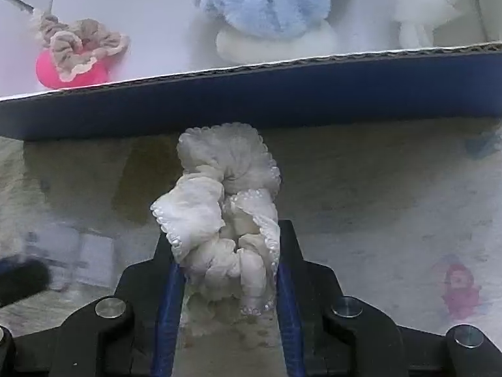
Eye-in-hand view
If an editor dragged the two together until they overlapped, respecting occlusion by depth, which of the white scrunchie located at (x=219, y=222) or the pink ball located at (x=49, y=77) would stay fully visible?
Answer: the white scrunchie
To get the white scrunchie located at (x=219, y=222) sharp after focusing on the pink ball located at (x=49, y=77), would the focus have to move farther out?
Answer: no
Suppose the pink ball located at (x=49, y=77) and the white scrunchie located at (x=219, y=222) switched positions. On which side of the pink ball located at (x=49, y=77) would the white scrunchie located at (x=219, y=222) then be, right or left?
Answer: left
